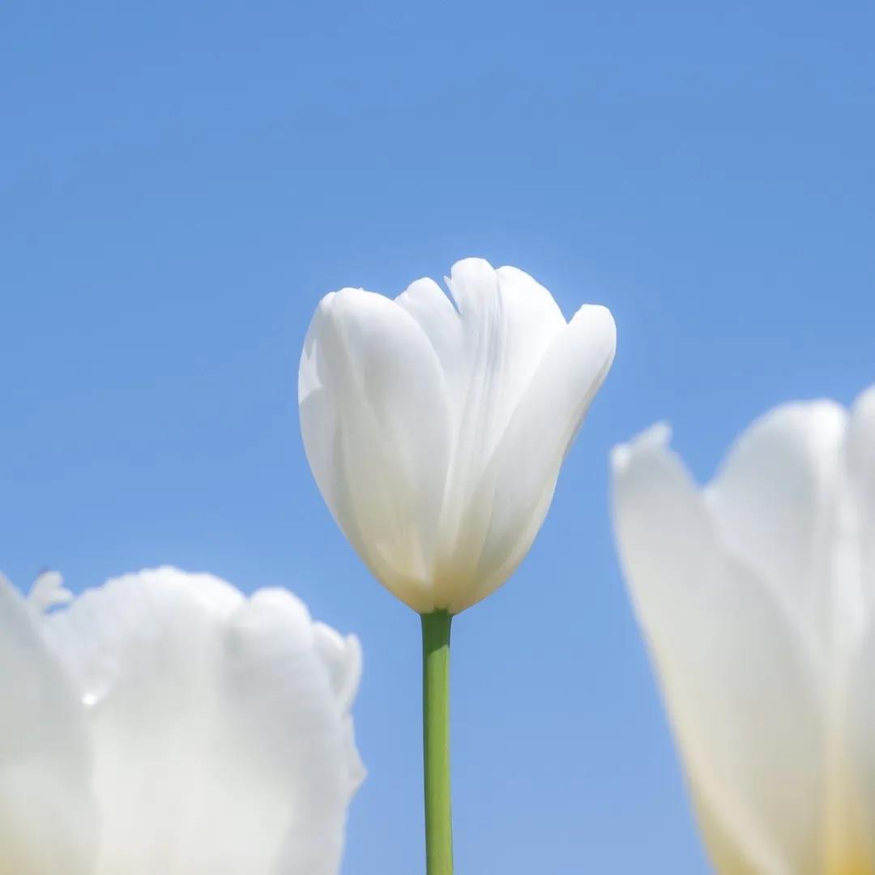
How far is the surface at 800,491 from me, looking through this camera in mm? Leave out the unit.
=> 289
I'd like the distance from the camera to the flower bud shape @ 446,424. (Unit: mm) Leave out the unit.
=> 459
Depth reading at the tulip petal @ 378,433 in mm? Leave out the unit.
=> 454
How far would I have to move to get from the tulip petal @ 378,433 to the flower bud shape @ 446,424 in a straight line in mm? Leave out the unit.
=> 13
